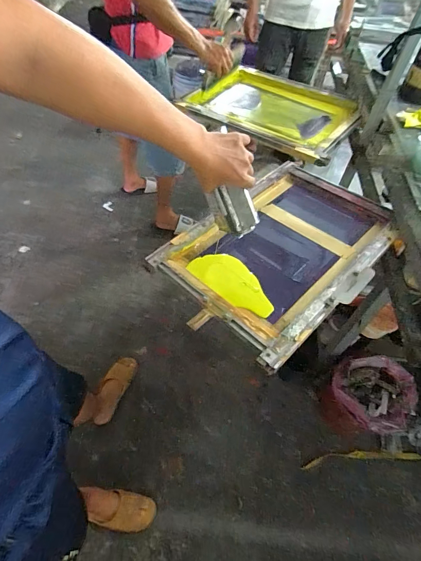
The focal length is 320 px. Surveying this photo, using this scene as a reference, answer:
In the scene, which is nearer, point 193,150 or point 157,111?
point 157,111

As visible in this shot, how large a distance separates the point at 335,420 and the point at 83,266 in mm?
1382

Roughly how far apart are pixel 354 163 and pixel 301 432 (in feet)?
3.344

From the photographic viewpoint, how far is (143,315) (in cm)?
154.1

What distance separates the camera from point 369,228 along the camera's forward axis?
0.835 m

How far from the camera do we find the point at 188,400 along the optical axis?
1.345m

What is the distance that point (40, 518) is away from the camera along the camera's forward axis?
0.372 m

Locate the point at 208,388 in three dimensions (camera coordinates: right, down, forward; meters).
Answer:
(-0.010, 0.456, 1.374)

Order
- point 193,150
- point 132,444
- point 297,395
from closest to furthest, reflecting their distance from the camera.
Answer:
point 193,150, point 132,444, point 297,395

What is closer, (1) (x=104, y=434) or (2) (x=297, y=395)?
(1) (x=104, y=434)

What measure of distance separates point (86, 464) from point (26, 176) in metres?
1.737

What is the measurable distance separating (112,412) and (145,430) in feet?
0.545

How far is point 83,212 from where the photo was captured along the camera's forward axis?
1.957 m

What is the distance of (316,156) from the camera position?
1.014 metres

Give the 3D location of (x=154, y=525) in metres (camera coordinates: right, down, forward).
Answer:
(-0.187, 0.814, 1.079)

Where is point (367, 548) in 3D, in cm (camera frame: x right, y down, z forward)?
(53.5, 91.1, 110.5)

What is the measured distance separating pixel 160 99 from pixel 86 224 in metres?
1.658

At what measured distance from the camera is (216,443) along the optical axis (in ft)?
4.130

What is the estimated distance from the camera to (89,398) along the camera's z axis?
3.461ft

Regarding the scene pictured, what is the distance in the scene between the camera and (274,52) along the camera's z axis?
1.796m

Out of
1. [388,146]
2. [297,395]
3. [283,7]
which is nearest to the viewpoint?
[388,146]

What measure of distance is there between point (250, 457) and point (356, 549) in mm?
440

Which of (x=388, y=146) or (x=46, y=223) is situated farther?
(x=46, y=223)
